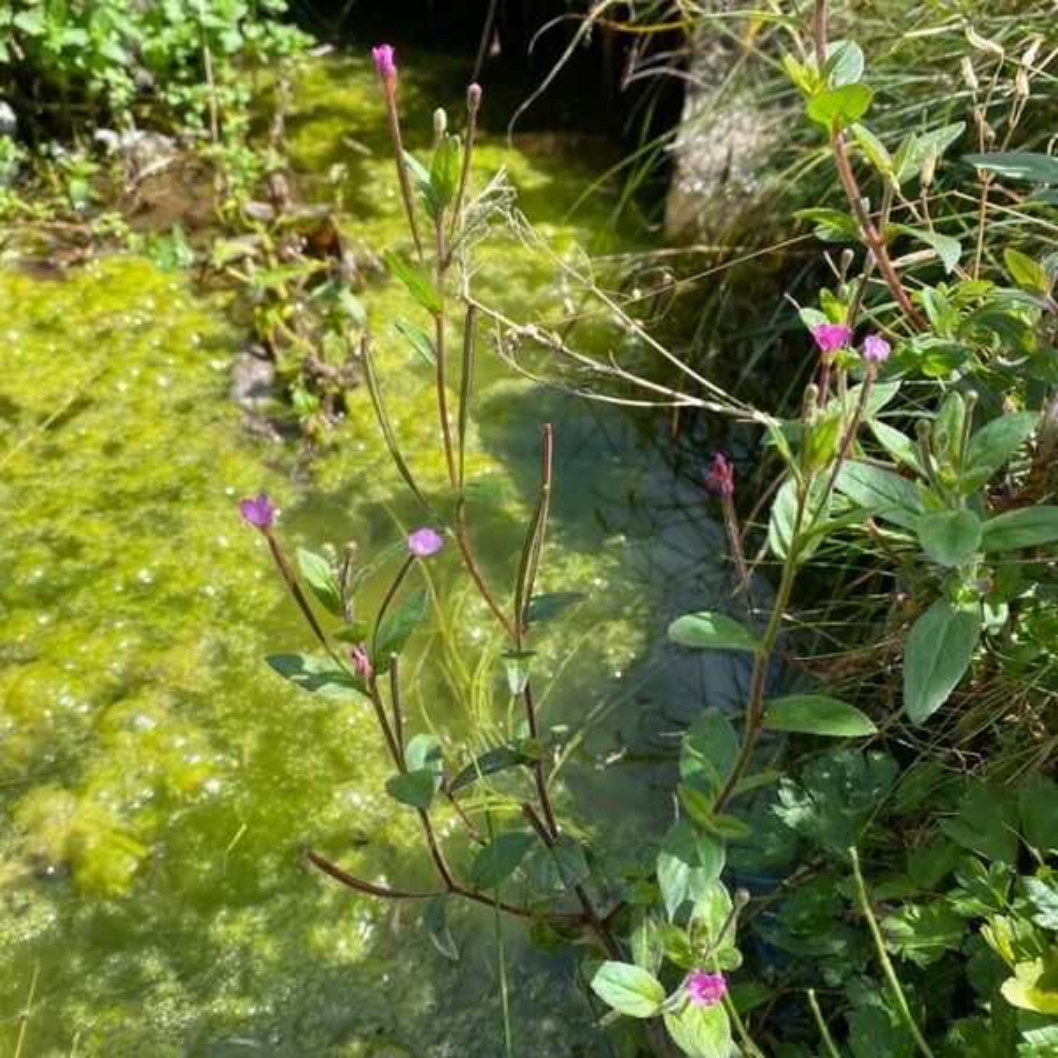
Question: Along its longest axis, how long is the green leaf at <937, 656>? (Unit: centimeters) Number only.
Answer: 4.9

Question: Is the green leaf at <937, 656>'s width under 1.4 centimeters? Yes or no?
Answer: no

